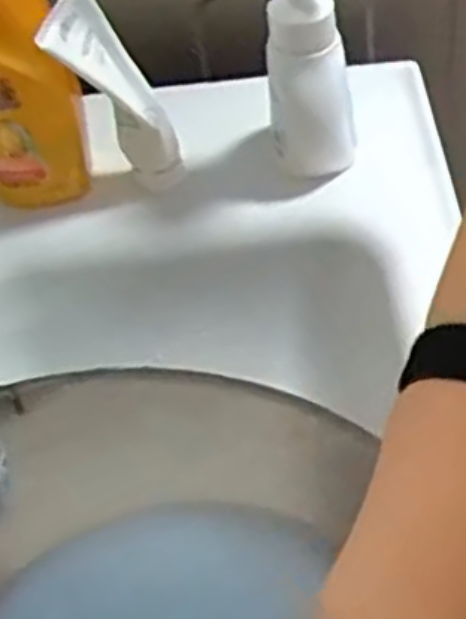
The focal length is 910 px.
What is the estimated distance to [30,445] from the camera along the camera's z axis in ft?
1.81

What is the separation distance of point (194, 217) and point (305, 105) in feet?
0.39

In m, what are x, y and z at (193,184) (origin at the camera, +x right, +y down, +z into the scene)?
(-0.029, -0.096, 0.707)

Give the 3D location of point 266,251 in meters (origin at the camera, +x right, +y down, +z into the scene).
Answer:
(0.026, -0.044, 0.689)

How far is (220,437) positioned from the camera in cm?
56.1

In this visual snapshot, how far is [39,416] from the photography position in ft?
1.79

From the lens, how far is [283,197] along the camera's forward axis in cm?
70.3

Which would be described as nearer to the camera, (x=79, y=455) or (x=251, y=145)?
(x=79, y=455)

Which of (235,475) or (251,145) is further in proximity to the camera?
(251,145)

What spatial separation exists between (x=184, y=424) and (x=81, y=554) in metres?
0.10

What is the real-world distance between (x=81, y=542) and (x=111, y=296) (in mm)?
187

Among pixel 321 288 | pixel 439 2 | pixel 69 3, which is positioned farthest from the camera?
pixel 439 2

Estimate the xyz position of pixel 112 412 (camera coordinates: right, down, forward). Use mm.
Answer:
(-70, 61, 552)

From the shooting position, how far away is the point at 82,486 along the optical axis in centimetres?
56.5

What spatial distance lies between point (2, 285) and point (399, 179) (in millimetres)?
299

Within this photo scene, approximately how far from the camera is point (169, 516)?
57.3cm

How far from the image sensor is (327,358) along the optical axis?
0.71m

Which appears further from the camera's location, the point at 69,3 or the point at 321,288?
the point at 321,288

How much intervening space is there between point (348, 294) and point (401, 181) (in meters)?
0.10

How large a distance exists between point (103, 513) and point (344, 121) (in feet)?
1.07

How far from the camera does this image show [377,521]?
0.894 ft

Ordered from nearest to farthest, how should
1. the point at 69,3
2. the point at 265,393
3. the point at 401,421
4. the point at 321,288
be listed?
the point at 401,421, the point at 265,393, the point at 69,3, the point at 321,288

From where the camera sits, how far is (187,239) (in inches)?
27.19
